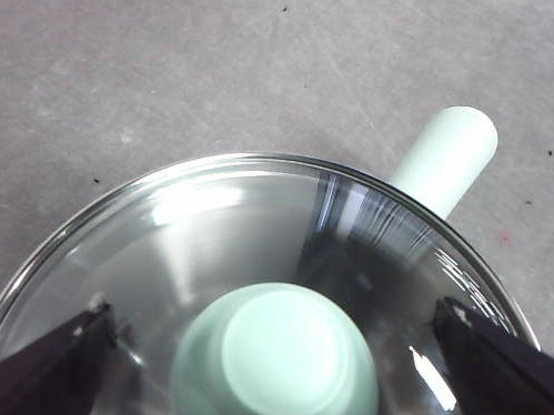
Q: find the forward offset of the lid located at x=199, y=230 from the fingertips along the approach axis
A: roughly 4.9 cm
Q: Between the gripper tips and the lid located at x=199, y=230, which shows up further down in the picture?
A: the gripper tips
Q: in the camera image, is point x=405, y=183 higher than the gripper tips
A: yes
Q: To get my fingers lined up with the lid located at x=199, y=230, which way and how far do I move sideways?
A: left by 2.7 cm
